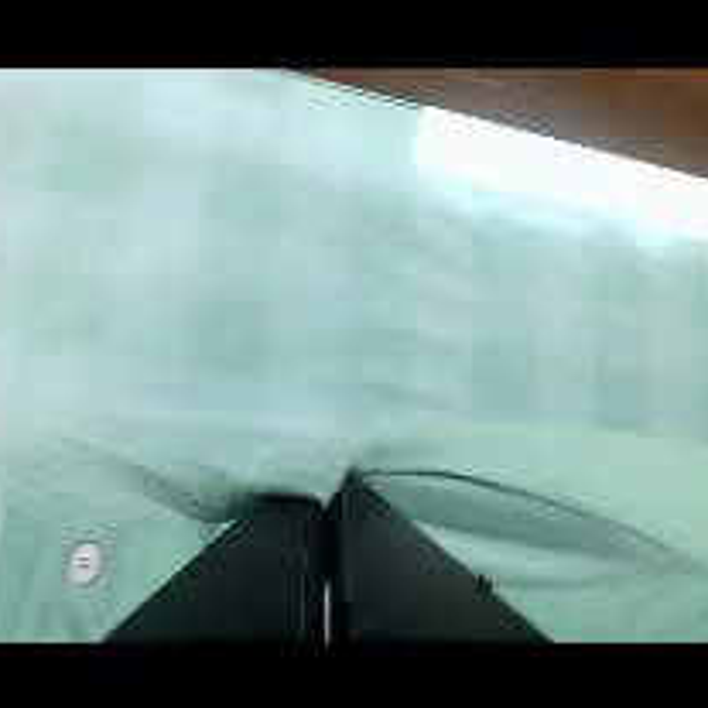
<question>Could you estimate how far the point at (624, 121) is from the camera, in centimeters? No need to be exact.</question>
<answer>53 cm</answer>
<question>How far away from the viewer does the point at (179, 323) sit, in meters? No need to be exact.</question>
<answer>0.40 m</answer>
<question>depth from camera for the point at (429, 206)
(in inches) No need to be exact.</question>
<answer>18 in</answer>
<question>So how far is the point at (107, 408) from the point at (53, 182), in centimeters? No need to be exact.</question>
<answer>11 cm</answer>
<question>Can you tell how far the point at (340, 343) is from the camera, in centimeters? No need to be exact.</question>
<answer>43 cm</answer>
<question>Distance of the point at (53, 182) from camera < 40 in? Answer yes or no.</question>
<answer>yes</answer>
